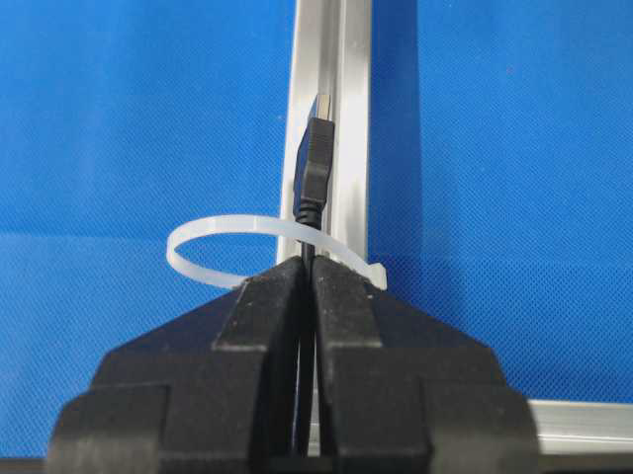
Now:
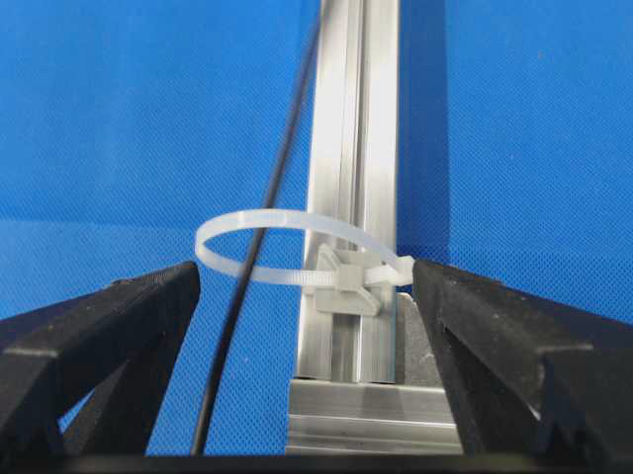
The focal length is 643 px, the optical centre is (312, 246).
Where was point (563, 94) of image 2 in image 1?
[531, 108]
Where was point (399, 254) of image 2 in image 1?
[369, 261]
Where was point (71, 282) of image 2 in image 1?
[48, 294]
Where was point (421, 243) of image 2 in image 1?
[394, 252]
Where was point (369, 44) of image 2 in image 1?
[342, 60]
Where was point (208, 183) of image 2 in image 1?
[184, 195]
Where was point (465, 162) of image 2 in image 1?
[437, 174]
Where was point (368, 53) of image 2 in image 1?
[341, 68]
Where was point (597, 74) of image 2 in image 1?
[565, 89]
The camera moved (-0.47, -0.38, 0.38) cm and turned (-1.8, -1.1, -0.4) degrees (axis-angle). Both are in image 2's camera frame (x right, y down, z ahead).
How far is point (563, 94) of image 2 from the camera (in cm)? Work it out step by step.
Same point in image 1: (531, 108)
Lens distortion: small
With the camera's turn undone = (531, 108) rotated by (1.8, 1.1, 0.4) degrees = (548, 87)
Disparity in x = 548 − 563 = -15 px
Pixels from centre = 548 − 312 = 236 px
Depth = (focal length × move right − pixels from centre × move ahead) / disparity = (643 × (-0.47) − 236 × 0.38) / (-15) = (-302.21 − 89.68) / (-15) = -391.89 / (-15) = 26.1 cm
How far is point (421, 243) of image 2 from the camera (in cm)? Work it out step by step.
Same point in image 1: (394, 252)
Lens distortion: small
With the camera's turn undone = (394, 252) rotated by (1.8, 1.1, 0.4) degrees = (407, 232)
Disparity in x = 407 − 421 = -14 px
Pixels from centre = 407 − 312 = 95 px
Depth = (focal length × move right − pixels from centre × move ahead) / disparity = (643 × (-0.47) − 95 × 0.38) / (-14) = (-302.21 − 36.1) / (-14) = -338.31 / (-14) = 24.2 cm
